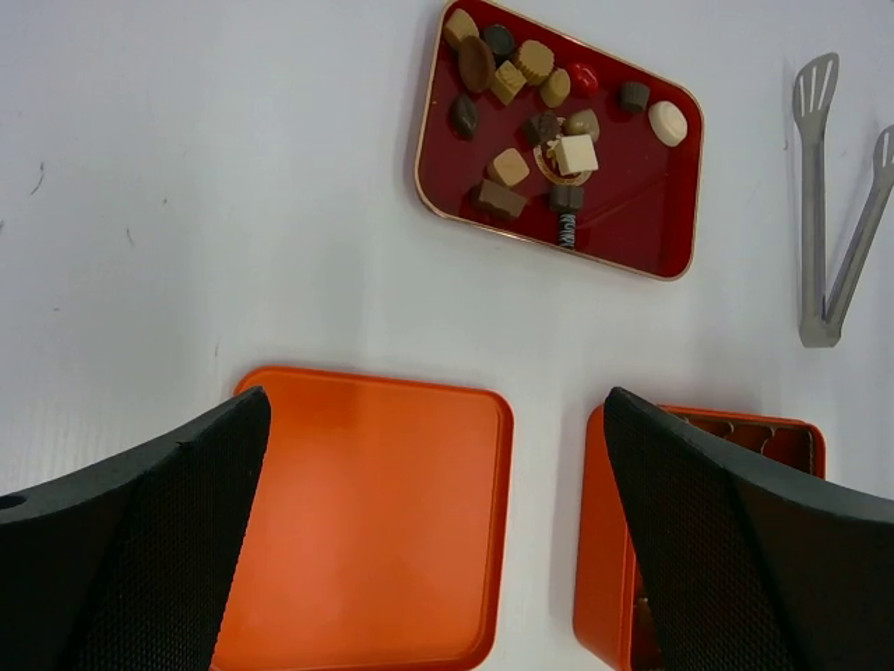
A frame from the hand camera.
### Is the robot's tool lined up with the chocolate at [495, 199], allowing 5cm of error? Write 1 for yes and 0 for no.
0

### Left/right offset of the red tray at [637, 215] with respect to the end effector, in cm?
right by 16.1cm

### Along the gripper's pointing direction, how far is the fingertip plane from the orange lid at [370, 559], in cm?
3.3cm

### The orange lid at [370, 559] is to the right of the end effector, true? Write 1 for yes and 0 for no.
0

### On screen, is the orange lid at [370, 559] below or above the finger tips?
below

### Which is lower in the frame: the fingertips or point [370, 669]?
point [370, 669]

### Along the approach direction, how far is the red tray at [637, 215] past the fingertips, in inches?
11.0in

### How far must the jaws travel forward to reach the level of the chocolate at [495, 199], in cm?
23.5cm

